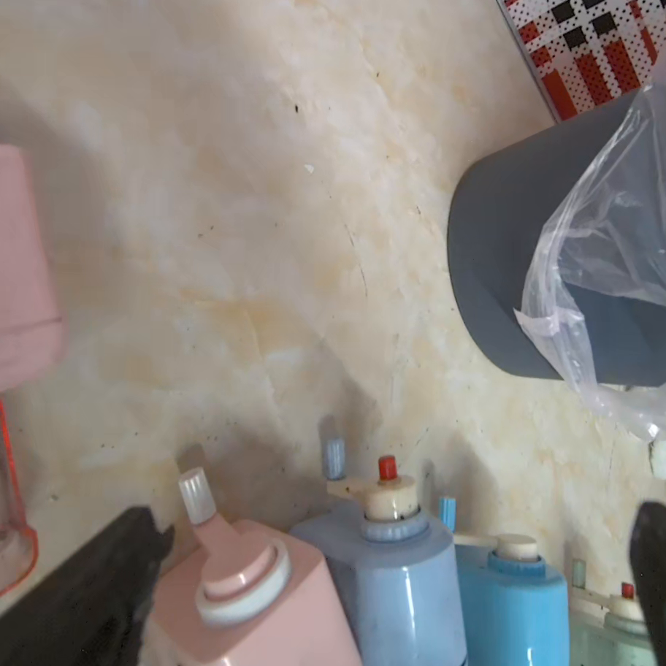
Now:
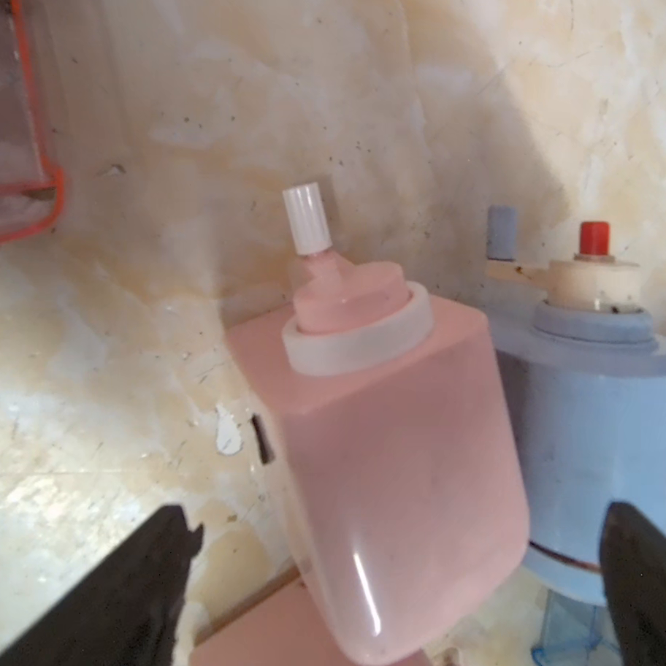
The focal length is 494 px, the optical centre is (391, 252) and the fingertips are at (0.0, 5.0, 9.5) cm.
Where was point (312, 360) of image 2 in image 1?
[216, 620]
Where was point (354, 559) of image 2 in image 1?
out of view
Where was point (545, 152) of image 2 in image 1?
[360, 382]
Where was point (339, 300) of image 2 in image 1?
[231, 571]
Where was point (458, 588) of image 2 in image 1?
out of view
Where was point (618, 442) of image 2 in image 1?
[413, 608]
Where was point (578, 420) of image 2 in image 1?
[388, 600]
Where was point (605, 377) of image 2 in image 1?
[401, 568]
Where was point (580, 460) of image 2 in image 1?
[392, 625]
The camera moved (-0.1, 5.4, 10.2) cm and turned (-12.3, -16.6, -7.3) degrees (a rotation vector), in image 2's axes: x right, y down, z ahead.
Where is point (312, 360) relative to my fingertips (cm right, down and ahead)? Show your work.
Match in image 1: (216, 620)
Lens distortion: small, but non-square pixels can throw off triangulation
Depth by eye ~ 10.0 cm
Right of the camera = (x - centre x) * depth / focal length = (312 - 391) * 10.0 / 494 = -1.6 cm
Down from the camera = (y - centre y) * depth / focal length = (360 - 252) * 10.0 / 494 = 2.2 cm
Offset = (right, down, depth) - fingertips = (-1.6, 2.2, 10.0) - (0.0, 5.0, 9.5) = (-1.6, -2.8, 0.5) cm
Would the fingertips close on that exact spot? no
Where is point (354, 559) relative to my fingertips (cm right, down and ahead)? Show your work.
Match in image 1: out of view, so can't triangulate
Depth by eye ~ 9.6 cm
Right of the camera ~ -0.7 cm
Down from the camera ~ 5.6 cm
Offset = (right, down, depth) - fingertips = (-0.7, 5.6, 9.6) - (0.0, 5.0, 9.5) = (-0.7, 0.6, 0.1) cm
Would the fingertips close on that exact spot? yes
